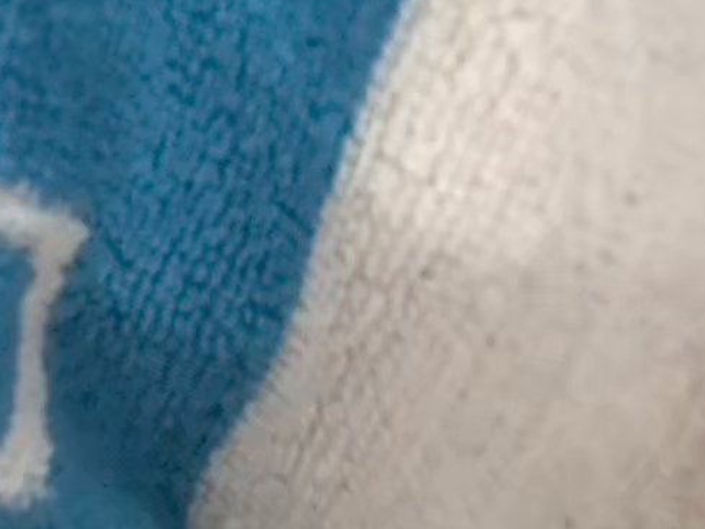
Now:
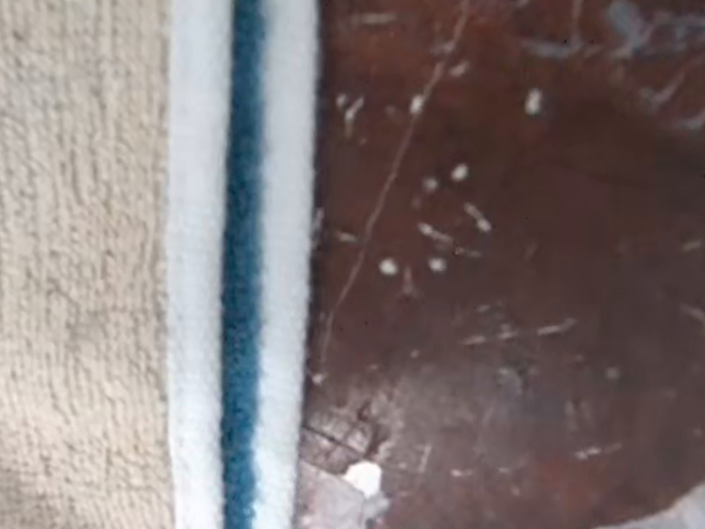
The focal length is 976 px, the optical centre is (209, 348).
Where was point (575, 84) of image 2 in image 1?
out of view
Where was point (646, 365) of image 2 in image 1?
out of view
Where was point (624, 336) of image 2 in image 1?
out of view
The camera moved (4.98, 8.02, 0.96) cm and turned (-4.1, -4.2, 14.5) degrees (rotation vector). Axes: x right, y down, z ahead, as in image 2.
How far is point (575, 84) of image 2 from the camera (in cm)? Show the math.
Same point in image 1: out of view, so can't triangulate
Depth by eye ≈ 10.7 cm
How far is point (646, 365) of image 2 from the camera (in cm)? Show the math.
Same point in image 1: out of view, so can't triangulate
Depth by eye ≈ 11.9 cm
